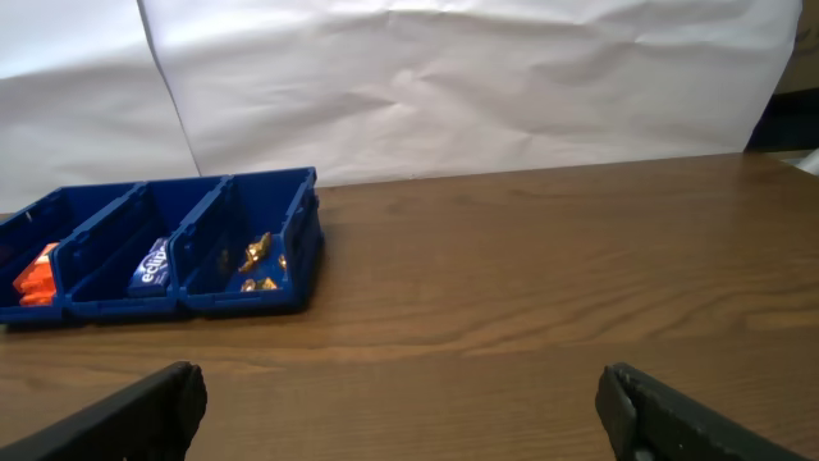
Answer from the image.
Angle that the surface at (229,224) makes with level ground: 87°
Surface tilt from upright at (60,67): 3°
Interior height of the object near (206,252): 0.08 meters
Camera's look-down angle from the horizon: 30°
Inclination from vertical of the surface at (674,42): 1°
